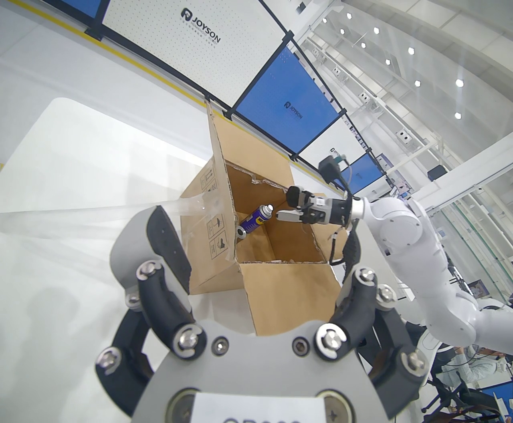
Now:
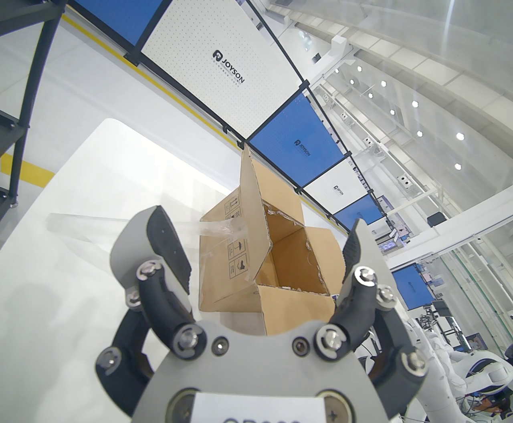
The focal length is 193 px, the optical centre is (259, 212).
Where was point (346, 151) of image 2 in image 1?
[340, 109]
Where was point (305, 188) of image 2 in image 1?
[300, 154]
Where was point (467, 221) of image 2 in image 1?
[468, 172]
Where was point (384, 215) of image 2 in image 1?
[384, 174]
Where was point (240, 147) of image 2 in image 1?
[227, 117]
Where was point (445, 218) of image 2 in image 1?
[445, 171]
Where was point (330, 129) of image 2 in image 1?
[323, 88]
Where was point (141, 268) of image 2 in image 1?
on the gripper
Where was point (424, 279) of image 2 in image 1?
hidden
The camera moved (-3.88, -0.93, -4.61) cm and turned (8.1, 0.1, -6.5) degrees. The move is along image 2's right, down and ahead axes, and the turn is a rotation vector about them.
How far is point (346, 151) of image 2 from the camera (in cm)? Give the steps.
Same point in image 1: (340, 109)
Lens distortion: small
Corrected for the turn = (340, 109) rotated by (-8.1, -0.1, 6.5) degrees = (344, 151)
Disparity in x = 344 - 346 = -2 px, too small to triangulate
Depth ≈ 319.2 cm
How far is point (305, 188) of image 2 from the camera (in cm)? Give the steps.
Same point in image 1: (300, 154)
Lens distortion: small
Corrected for the turn = (300, 154) rotated by (-8.1, -0.1, 6.5) degrees = (303, 187)
Disparity in x = 303 - 305 = -2 px, too small to triangulate
Depth ≈ 369.8 cm
